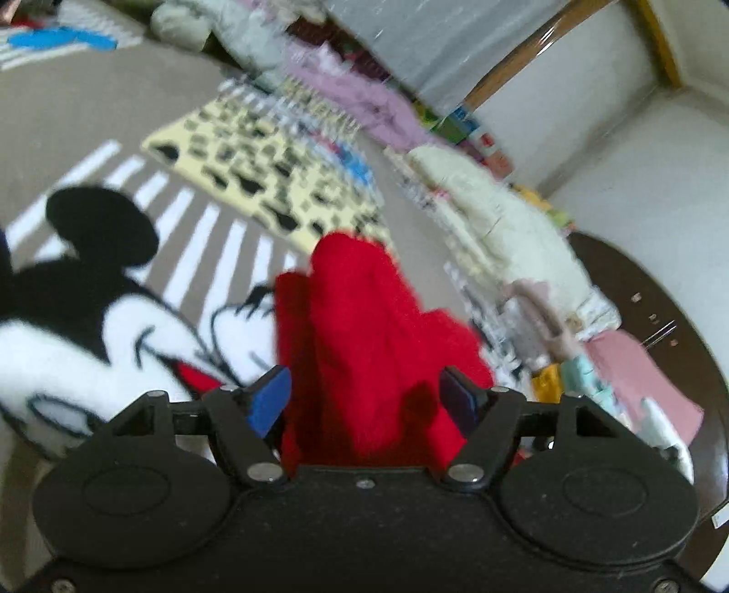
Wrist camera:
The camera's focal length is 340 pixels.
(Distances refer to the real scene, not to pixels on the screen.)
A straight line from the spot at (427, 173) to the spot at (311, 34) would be 69.1 cm long.
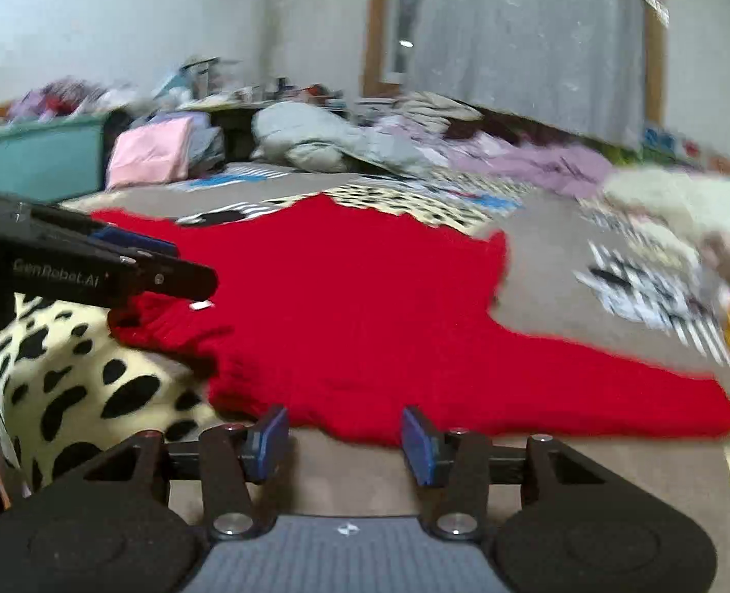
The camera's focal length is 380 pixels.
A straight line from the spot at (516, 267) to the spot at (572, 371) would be 21.0 cm long.
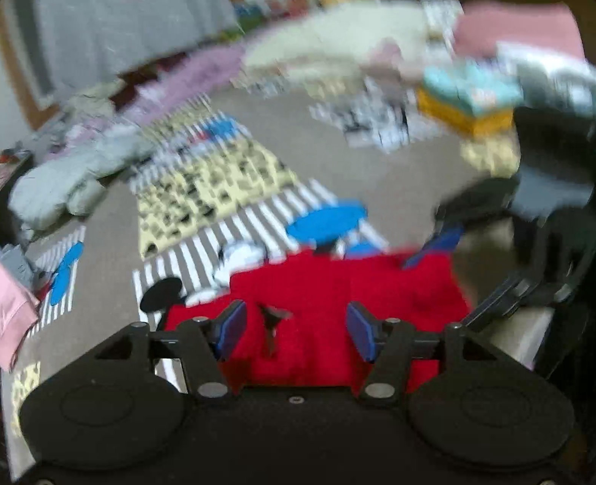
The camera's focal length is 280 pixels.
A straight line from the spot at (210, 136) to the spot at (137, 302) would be 52.6 cm long.
